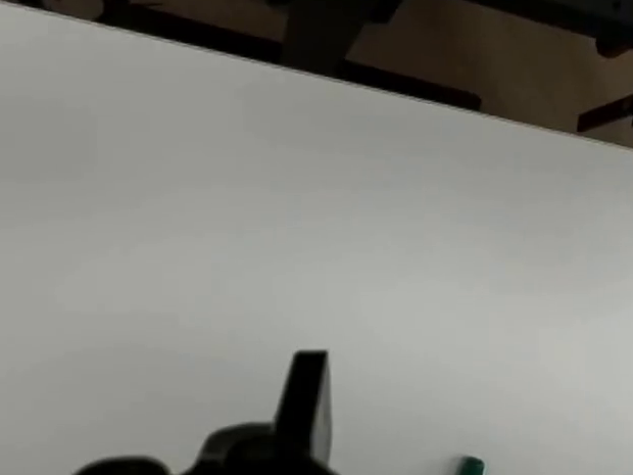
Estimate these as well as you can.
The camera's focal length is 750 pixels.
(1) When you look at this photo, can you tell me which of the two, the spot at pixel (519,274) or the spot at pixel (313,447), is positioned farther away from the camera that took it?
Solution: The spot at pixel (519,274), by depth.
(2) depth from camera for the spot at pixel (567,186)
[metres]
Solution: Around 0.546 meters.
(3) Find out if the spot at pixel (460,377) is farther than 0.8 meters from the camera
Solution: Nope.
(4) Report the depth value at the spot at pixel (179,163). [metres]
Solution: Depth: 0.518 meters.
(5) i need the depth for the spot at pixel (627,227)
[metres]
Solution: I'd estimate 0.551 meters.
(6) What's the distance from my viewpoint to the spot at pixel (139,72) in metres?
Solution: Close to 0.515 meters.
